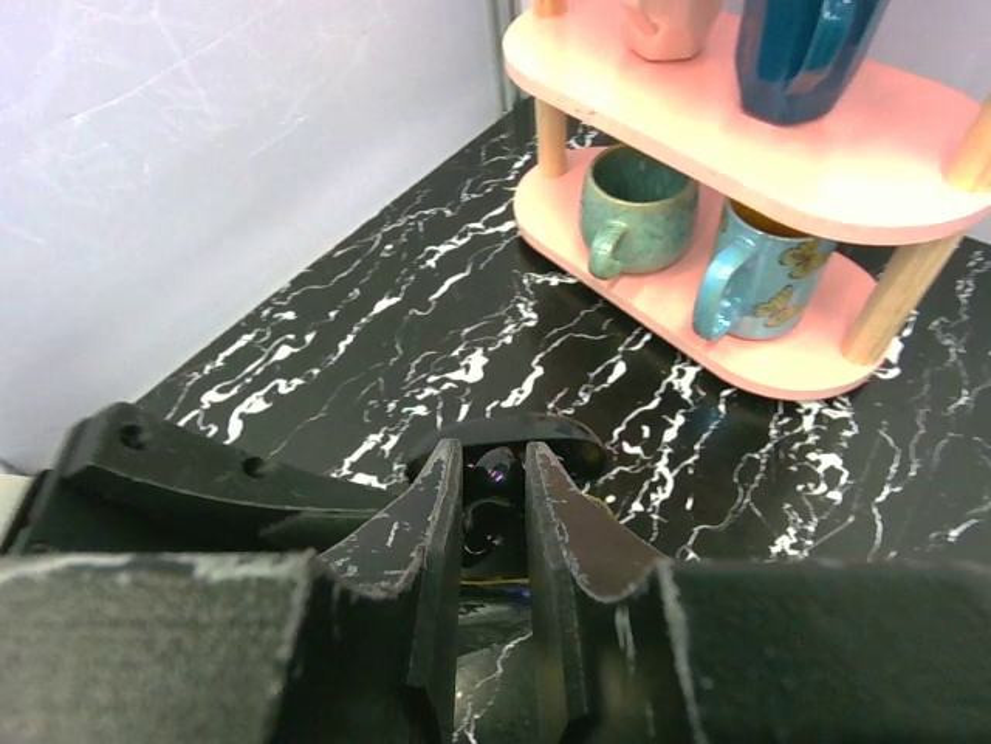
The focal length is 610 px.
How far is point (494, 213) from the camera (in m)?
0.678
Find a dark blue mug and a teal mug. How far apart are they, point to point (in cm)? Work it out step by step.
Dark blue mug: pixel (799, 47), depth ≈ 34.8 cm
Teal mug: pixel (630, 182), depth ≈ 55.8 cm
Gap in the image plane ≈ 5.5 cm
Depth gap = 55.8 - 34.8 = 21.0 cm
Total distance = √(gap in the image plane² + depth gap²) = √(5.5² + 21.0²) = 21.7 cm
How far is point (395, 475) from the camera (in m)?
0.497
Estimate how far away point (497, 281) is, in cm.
61.5
